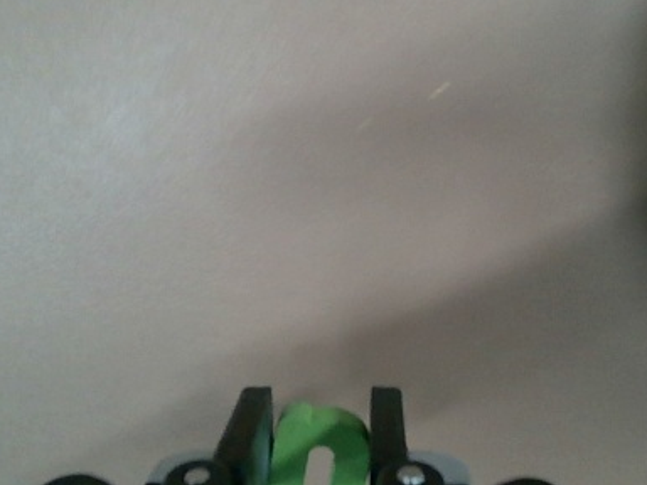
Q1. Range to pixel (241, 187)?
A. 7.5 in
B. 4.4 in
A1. A. 7.5 in

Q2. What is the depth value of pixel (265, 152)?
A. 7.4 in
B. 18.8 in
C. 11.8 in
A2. A. 7.4 in

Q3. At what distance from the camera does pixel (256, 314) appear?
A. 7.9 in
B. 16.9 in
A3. A. 7.9 in

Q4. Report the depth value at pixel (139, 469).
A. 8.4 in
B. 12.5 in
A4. A. 8.4 in

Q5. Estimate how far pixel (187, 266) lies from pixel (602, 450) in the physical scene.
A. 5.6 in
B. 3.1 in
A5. A. 5.6 in

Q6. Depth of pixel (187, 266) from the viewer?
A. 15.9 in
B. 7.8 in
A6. B. 7.8 in

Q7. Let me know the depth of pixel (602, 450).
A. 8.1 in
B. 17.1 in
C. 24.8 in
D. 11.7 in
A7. A. 8.1 in

